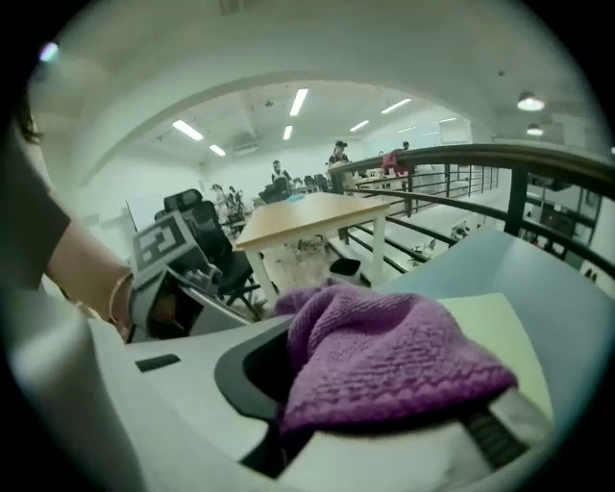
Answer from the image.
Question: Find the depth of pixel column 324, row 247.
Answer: 2.05 metres.

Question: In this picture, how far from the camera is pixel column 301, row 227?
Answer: 0.66 metres.

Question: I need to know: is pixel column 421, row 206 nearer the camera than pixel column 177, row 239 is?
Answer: No.

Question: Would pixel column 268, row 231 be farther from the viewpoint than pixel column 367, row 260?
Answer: No.

